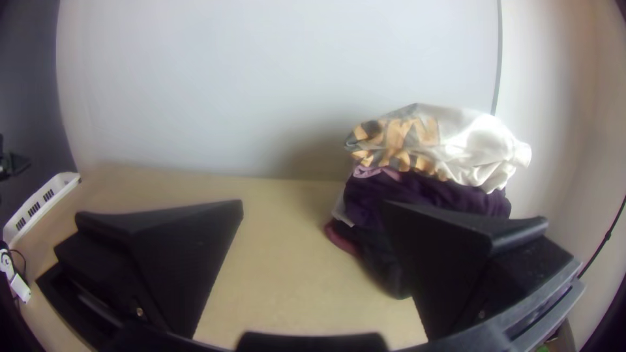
Query: From the white shirt at (469,146), how far is the surface at (321,188)?
a) 77.6 centimetres
b) 18.8 centimetres
c) 38.2 centimetres
d) 9.3 centimetres
Result: c) 38.2 centimetres
Query: Need to know the nearer one: the surface at (415,32) or the white shirt at (469,146).
a) the surface at (415,32)
b) the white shirt at (469,146)
Result: b) the white shirt at (469,146)
Query: Depth reading at the surface at (321,188)?
a) 56.7 centimetres
b) 38.7 centimetres
Result: a) 56.7 centimetres
